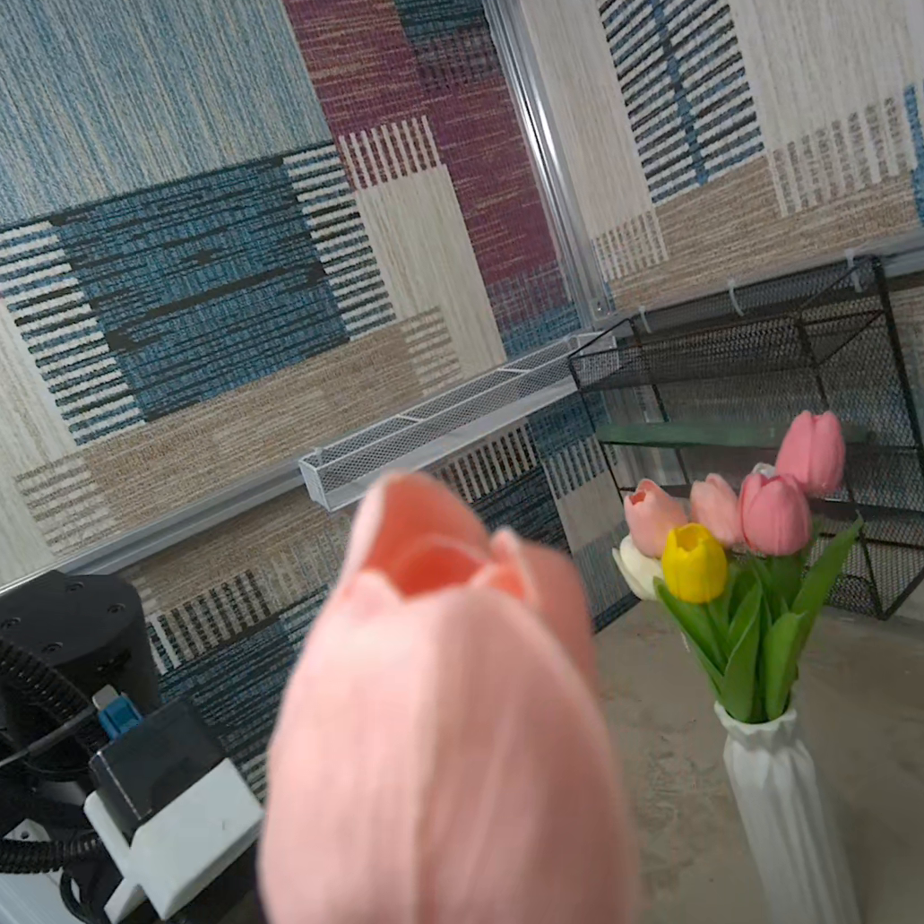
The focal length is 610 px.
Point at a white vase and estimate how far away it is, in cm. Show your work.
Position in the image: (767, 758)
Edge pixels: (747, 839), (831, 814)
Apparent size = √((831 − 747)² + (839 − 814)²) = 88 px
Real size ≈ 5.7 cm
Distance from the camera = focal length × real size ÷ apparent size = 610 × 5.7 ÷ 88 = 39.5 cm
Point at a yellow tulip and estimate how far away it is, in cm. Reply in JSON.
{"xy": [695, 565], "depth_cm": 32.9}
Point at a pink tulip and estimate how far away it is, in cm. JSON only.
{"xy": [809, 460], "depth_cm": 34.7}
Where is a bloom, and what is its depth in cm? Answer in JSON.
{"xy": [713, 493], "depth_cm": 37.0}
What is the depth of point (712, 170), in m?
0.68
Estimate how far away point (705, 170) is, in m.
0.68
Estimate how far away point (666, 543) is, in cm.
34.6
